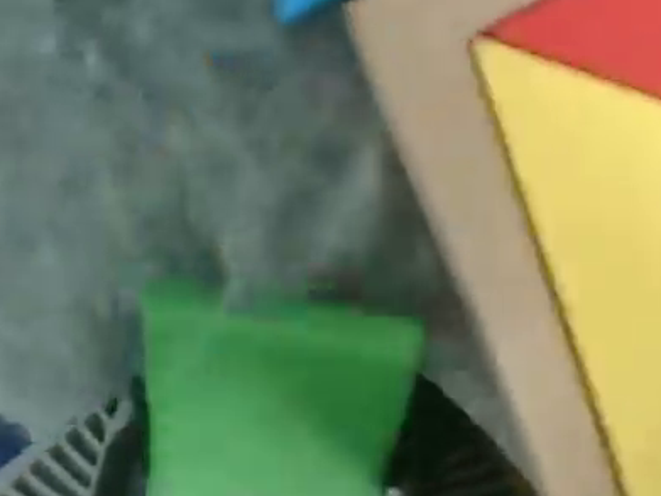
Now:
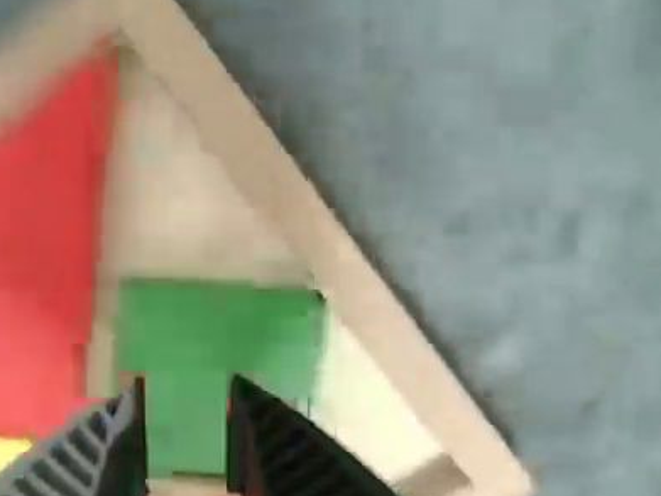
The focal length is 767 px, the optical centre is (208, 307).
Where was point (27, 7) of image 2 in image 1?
out of view
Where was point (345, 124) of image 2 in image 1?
out of view
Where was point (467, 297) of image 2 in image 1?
out of view
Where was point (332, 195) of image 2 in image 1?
out of view
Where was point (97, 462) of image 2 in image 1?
on the gripper
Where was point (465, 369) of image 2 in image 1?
out of view
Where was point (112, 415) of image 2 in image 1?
on the gripper
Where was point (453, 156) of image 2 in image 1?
out of view
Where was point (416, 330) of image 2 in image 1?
out of view
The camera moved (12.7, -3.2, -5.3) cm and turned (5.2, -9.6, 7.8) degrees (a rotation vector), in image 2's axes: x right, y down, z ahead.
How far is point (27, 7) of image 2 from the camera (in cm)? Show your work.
In image 1: out of view, so can't triangulate
Depth: about 11.5 cm
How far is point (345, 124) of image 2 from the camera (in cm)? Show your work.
In image 1: out of view, so can't triangulate
Depth: about 12.2 cm
